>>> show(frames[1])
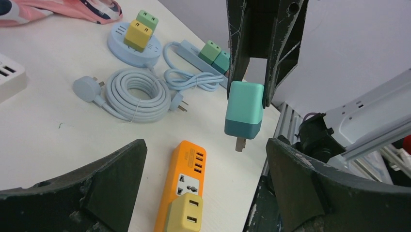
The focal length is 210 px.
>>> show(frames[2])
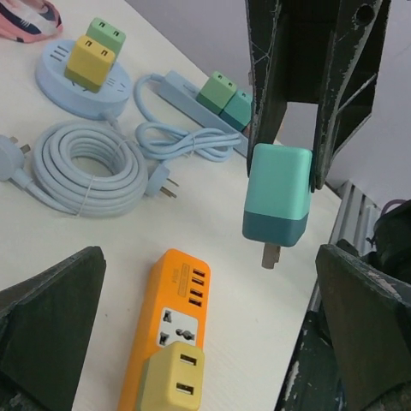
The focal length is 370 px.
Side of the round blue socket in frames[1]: left.
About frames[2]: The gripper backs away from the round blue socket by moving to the right.
